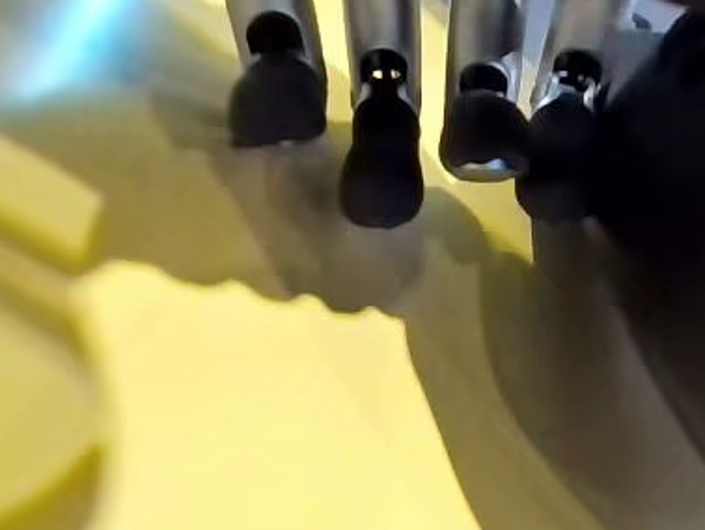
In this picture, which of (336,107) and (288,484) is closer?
(288,484)

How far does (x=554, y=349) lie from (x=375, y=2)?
0.075m

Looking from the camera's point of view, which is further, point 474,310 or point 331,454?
point 474,310

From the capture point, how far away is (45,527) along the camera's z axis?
68 mm

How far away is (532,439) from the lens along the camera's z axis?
0.100m

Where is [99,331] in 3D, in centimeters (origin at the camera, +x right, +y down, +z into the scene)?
(-3.2, 0.8, 8.1)

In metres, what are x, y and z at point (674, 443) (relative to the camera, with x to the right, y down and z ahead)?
(0.066, 0.037, 0.113)

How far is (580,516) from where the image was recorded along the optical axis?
0.095 meters

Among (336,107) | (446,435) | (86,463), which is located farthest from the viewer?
(336,107)

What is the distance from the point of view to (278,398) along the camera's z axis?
86 millimetres

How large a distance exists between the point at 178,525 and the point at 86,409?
18 mm

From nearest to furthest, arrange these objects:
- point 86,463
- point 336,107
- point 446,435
1. point 86,463
2. point 446,435
3. point 336,107

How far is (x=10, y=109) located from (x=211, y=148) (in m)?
0.029

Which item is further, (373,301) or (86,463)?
(373,301)

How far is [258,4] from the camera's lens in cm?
9.8

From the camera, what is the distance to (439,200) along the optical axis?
0.133m

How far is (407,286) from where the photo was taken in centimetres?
11.1

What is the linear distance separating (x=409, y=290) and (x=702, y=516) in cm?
7.1

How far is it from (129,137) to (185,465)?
0.056m

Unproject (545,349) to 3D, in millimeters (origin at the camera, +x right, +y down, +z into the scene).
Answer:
(40, 18, 116)

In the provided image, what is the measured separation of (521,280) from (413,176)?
0.040 m

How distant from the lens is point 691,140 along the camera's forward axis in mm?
84

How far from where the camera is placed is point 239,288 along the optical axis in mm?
94
